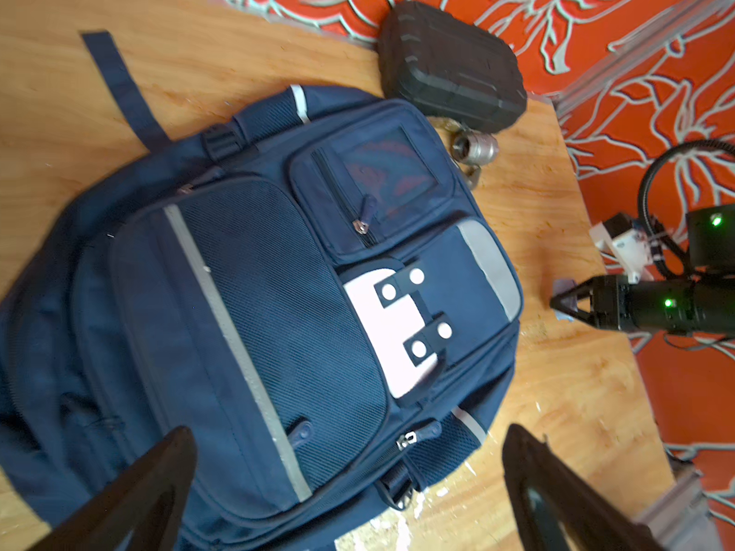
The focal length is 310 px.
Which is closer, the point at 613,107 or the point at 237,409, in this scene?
the point at 237,409

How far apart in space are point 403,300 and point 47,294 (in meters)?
0.28

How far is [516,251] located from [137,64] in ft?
1.82

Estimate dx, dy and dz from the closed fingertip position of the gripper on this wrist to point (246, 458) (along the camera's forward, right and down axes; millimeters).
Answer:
(111, -74, 67)

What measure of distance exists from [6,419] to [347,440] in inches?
8.48

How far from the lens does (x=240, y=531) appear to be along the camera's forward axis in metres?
0.21

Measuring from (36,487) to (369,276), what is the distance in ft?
0.86

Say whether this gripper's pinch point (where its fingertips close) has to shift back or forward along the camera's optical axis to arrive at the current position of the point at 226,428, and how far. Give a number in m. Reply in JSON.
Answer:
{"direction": "forward", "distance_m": 0.109}

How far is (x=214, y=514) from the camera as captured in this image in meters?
0.20

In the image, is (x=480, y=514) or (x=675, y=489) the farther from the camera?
(x=675, y=489)

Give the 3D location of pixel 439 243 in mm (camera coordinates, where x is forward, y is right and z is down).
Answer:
(338, 77, -33)

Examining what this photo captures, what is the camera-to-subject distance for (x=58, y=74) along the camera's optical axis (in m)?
0.26

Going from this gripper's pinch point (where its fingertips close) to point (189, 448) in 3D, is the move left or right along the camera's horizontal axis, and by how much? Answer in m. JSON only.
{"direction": "left", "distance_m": 0.049}

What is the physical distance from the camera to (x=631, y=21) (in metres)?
0.58

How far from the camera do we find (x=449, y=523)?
14.02 inches

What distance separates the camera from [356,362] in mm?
271

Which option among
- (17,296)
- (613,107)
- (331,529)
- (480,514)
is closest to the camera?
(17,296)

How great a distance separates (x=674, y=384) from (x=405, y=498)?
65.0cm

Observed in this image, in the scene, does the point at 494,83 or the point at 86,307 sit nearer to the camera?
the point at 86,307

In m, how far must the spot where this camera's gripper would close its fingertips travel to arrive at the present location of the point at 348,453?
0.17

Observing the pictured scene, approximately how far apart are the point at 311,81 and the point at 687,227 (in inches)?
18.51

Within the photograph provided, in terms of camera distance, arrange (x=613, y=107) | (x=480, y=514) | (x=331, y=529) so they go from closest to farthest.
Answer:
(x=331, y=529), (x=480, y=514), (x=613, y=107)

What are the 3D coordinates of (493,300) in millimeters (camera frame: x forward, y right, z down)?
(345, 134, 24)

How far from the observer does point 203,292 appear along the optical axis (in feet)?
0.73

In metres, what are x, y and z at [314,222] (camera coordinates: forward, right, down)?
(0.295, -0.052, -0.049)

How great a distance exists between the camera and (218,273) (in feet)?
0.76

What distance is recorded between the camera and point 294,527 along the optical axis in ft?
0.78
